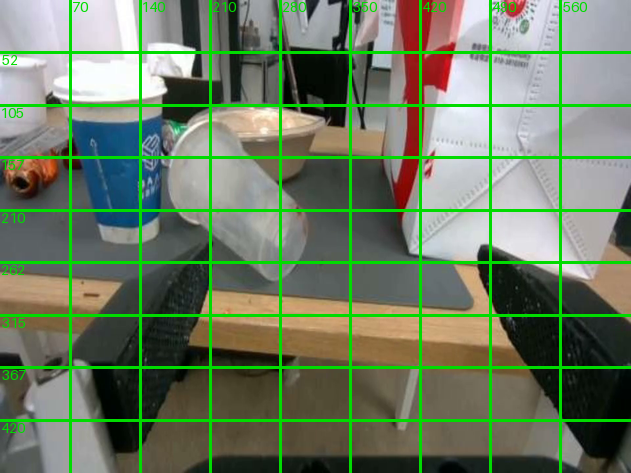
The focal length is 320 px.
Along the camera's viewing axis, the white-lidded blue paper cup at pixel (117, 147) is 291 mm out.
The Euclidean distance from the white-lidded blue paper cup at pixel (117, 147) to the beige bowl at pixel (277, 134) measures 190 mm.
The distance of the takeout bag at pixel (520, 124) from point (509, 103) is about 19 mm.
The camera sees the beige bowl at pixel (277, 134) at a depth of 422 mm.
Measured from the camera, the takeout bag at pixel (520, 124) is 295 mm away.
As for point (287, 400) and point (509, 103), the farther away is point (287, 400).
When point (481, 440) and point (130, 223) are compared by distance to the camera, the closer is point (130, 223).
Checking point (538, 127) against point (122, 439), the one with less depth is point (122, 439).
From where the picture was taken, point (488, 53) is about 281 mm away.
